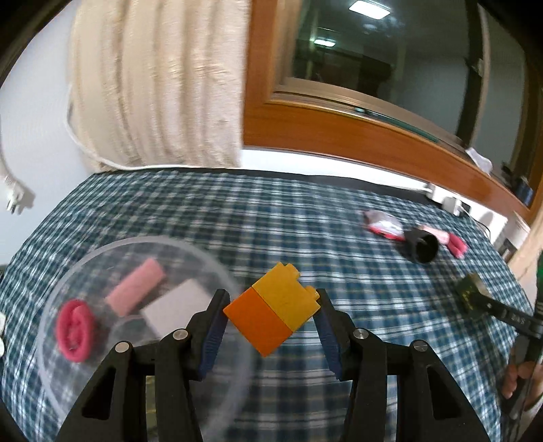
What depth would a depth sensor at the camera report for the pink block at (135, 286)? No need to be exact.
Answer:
7 in
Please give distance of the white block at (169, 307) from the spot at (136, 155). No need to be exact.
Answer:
17 in
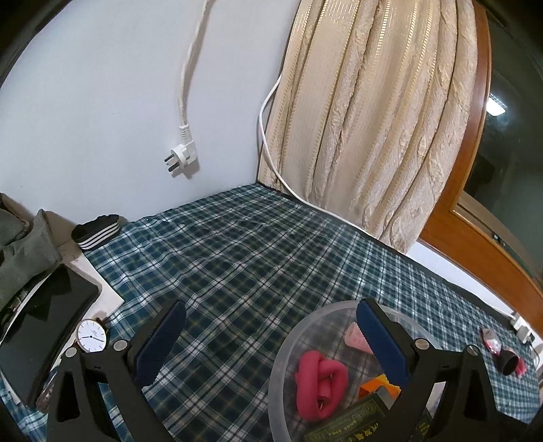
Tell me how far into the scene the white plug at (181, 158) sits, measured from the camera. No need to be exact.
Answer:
11 in
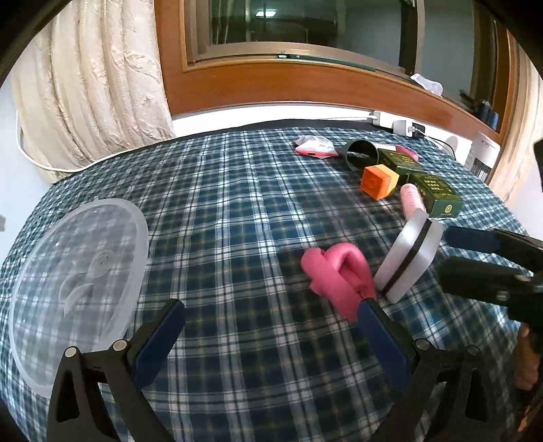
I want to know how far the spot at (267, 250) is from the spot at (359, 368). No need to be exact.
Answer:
5 in
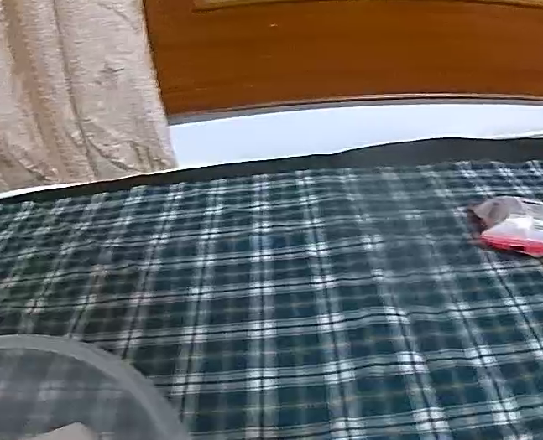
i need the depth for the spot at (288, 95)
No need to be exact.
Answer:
19 in
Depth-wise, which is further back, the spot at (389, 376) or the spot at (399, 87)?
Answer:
the spot at (399, 87)
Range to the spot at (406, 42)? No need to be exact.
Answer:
18 in
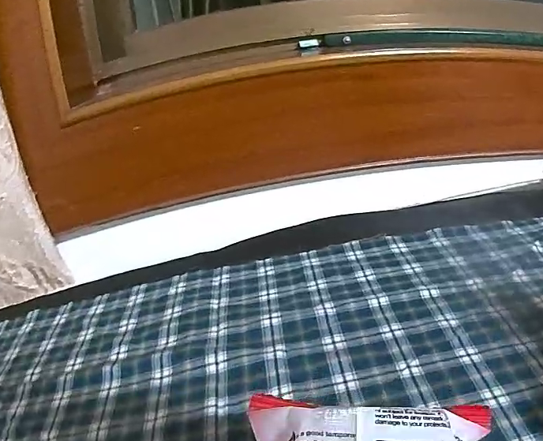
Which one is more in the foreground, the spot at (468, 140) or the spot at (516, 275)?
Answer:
the spot at (516, 275)
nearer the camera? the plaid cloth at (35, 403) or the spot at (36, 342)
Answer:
the plaid cloth at (35, 403)
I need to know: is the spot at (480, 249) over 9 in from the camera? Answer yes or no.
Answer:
yes
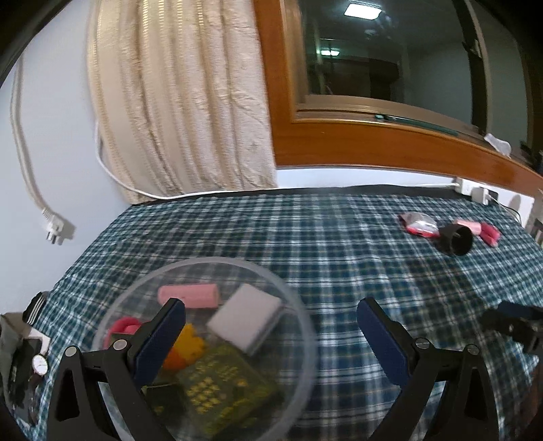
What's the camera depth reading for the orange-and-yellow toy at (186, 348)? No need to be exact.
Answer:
6 in
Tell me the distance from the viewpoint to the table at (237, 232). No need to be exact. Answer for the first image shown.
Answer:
11 in
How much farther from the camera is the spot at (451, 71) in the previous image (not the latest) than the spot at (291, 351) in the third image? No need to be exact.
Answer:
12 in
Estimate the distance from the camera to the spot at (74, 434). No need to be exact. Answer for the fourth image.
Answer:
7 in
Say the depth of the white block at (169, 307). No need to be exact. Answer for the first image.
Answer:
6 in
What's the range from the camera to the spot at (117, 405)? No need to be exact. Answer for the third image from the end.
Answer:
8 in
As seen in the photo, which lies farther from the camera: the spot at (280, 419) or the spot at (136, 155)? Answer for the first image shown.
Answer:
the spot at (136, 155)
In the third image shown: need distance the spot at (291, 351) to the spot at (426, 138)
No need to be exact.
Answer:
26 in
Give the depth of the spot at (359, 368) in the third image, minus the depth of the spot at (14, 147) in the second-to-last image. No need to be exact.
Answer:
-11 in
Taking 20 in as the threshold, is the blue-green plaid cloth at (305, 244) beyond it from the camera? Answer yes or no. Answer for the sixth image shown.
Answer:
no
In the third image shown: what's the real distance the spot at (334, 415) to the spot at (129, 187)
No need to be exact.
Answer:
15 in
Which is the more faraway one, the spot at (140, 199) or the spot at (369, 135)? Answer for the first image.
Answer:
the spot at (369, 135)
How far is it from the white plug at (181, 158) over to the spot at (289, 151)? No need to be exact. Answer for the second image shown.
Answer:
10 in
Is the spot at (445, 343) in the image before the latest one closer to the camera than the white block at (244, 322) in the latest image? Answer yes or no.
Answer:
no
